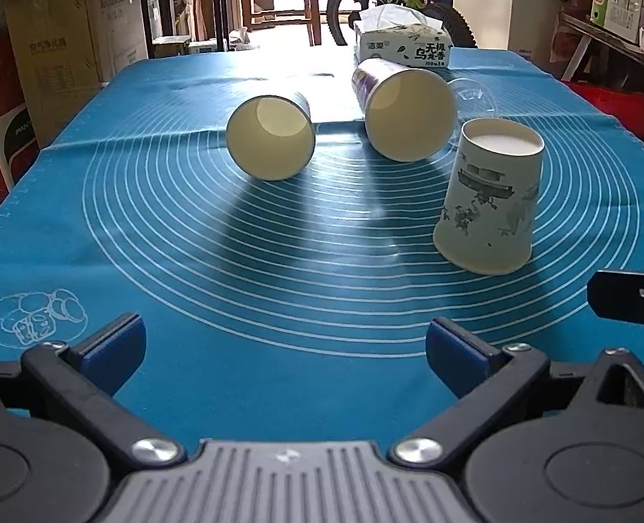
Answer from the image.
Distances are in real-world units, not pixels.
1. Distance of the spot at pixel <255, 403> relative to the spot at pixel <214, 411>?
Approx. 2.0 centimeters
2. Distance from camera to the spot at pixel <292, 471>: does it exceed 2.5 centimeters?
Yes
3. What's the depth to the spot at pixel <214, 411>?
Approx. 19.8 centimeters
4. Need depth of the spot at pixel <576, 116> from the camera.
Approx. 46.3 centimeters
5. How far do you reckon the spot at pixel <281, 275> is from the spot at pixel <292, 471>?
Approx. 21.4 centimeters
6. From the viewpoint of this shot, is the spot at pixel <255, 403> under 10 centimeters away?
No
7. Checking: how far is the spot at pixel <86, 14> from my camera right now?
Approx. 73.4 centimeters
